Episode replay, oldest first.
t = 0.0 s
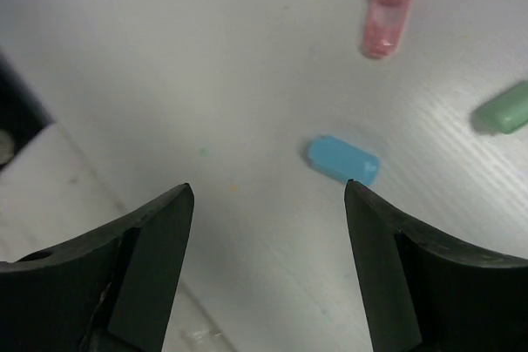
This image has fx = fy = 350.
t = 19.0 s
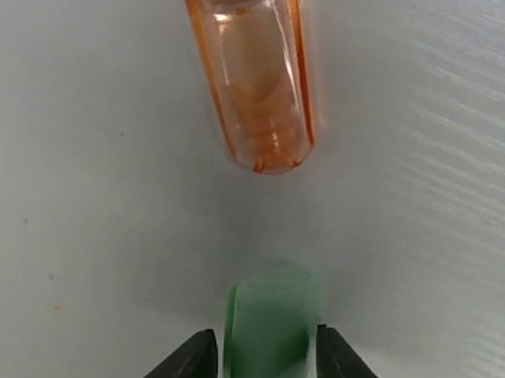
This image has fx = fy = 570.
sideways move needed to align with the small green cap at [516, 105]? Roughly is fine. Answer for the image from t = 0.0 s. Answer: Right: 15 cm
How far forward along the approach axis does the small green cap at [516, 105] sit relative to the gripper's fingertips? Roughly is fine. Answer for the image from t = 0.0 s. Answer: About 7 cm
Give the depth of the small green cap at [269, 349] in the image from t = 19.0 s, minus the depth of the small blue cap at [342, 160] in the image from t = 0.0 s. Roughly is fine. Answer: -8 cm
